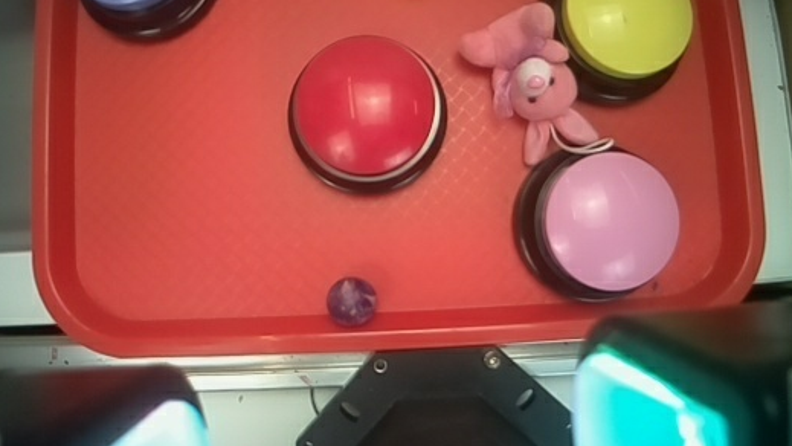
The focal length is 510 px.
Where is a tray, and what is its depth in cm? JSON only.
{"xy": [186, 237], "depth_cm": 28.6}
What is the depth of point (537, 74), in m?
0.258
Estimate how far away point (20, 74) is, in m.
0.289
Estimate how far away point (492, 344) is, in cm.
27.3
